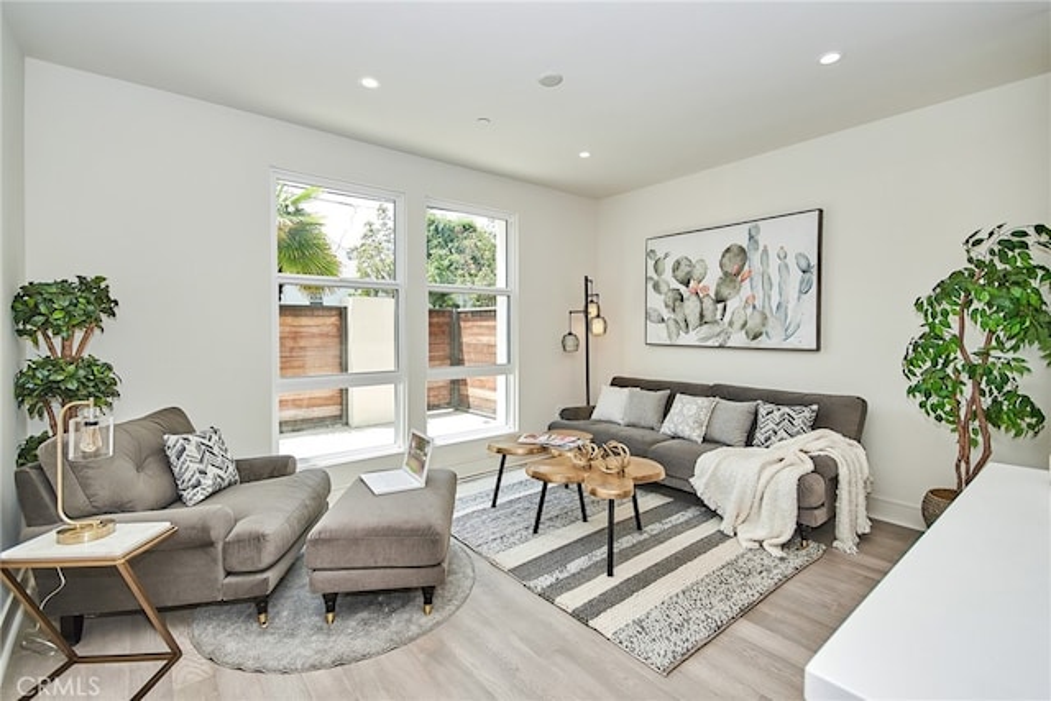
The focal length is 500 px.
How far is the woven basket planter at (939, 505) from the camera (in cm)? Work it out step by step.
Edge pixels: (958, 491), (925, 527)
Actual span ≈ 29.3 cm
Apparent span = √((958 - 925)² + (527 - 491)²) = 49 px
Distance = focal length × actual span / apparent span = 500 × 29.3 / 49 = 299.0 cm
